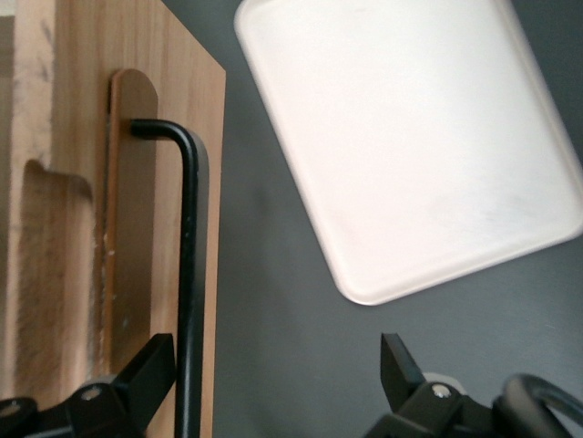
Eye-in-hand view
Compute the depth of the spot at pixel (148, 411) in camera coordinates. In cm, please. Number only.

11.8

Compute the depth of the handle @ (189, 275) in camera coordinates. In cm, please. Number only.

14.1

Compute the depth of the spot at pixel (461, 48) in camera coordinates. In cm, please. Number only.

37.3

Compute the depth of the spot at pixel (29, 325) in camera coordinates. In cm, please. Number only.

11.5

